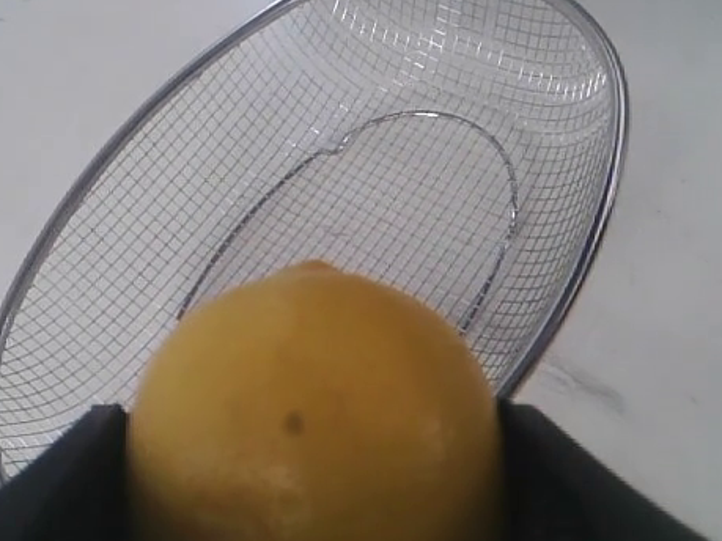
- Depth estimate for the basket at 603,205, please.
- 27.9 centimeters
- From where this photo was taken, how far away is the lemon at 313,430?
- 9.4 centimeters
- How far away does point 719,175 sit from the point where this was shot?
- 34.8 centimeters
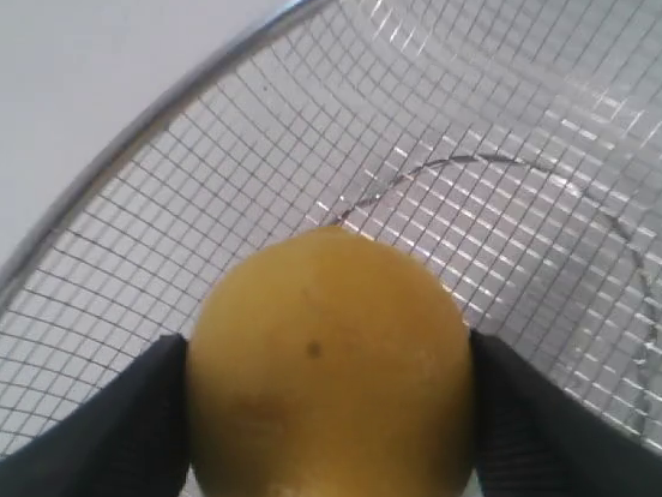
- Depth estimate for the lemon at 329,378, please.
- 9.7 centimeters
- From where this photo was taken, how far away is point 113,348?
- 19.0 centimeters
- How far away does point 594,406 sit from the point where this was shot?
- 18.7 centimeters
